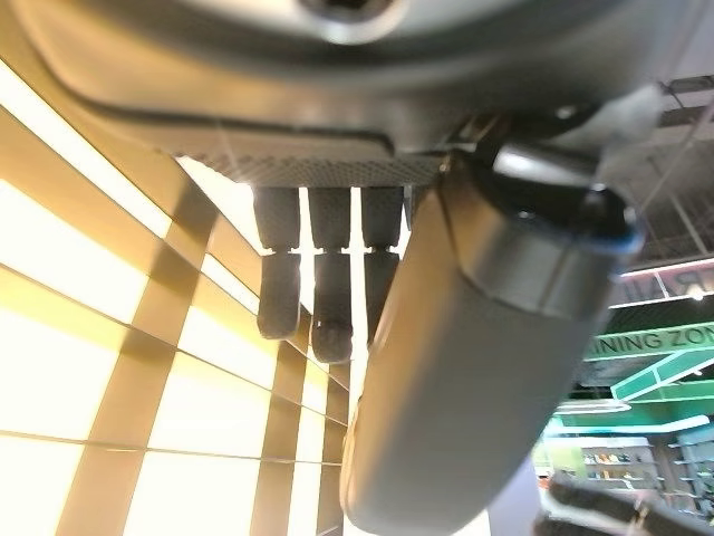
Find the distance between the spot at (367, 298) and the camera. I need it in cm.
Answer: Approximately 12.6 cm.
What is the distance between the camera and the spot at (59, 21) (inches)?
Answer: Approximately 1.6 in.
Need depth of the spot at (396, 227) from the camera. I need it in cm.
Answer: Approximately 13.0 cm.
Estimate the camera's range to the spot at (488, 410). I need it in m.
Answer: Approximately 0.068 m.
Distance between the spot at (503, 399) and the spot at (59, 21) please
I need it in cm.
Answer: Approximately 8.9 cm.
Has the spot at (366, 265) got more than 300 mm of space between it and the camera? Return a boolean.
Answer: False
